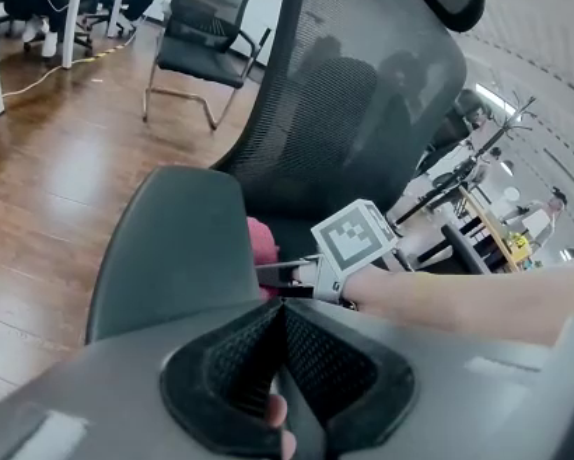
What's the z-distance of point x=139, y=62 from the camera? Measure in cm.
118.5 cm
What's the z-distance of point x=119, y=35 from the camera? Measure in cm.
126.0 cm
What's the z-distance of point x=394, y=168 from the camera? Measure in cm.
40.2 cm
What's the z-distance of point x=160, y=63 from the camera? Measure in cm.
66.3 cm
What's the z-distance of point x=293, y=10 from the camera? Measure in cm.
17.0 cm
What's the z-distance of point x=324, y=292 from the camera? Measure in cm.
22.7 cm
